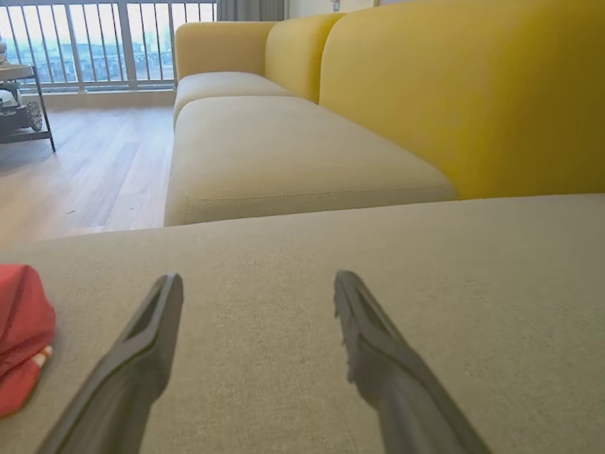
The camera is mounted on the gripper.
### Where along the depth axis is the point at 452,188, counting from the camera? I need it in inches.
32 in

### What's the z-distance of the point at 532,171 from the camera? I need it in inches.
29 in

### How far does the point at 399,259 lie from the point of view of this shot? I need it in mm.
396 mm

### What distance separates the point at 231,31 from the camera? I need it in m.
2.38 m

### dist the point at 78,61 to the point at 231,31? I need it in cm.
157 cm

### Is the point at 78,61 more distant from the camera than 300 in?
no

